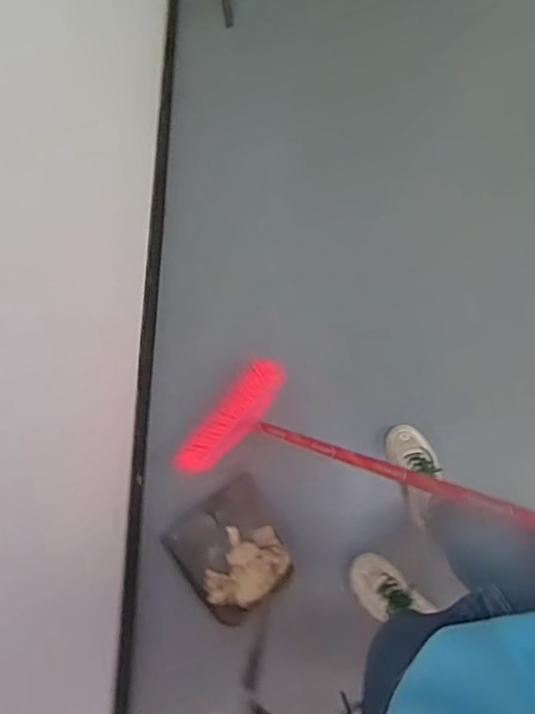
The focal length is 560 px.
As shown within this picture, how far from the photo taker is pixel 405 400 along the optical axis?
211.0 centimetres

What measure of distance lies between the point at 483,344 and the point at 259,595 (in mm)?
1283

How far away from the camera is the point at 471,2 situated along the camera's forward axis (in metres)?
1.86

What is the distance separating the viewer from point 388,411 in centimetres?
208.7

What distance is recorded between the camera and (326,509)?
1.26 metres

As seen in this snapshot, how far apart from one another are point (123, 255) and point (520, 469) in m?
1.57

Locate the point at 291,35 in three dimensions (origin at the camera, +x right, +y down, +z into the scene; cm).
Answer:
(8.6, -113.2, 198.8)

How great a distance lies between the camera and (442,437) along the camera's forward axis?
84.40 inches

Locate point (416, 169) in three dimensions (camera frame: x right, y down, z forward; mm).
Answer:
(531, -666, 2013)

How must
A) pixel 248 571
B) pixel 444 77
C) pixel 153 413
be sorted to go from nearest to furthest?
pixel 248 571 → pixel 153 413 → pixel 444 77

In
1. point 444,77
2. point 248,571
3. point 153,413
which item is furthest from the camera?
point 444,77

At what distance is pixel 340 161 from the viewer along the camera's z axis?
2115mm

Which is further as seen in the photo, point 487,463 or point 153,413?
point 487,463

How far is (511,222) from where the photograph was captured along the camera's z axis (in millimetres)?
1925

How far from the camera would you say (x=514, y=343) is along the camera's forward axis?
78.56 inches

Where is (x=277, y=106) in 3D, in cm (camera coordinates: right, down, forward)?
(3.5, -90.8, 205.1)

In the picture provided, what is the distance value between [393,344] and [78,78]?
52.60 inches

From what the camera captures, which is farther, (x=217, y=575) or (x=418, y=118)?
(x=418, y=118)

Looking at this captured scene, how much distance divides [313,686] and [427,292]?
4.671 feet

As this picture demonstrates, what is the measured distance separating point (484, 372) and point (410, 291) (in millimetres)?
400

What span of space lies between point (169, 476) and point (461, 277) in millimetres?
1270

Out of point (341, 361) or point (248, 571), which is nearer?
point (248, 571)

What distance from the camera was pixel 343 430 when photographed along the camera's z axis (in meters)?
2.10
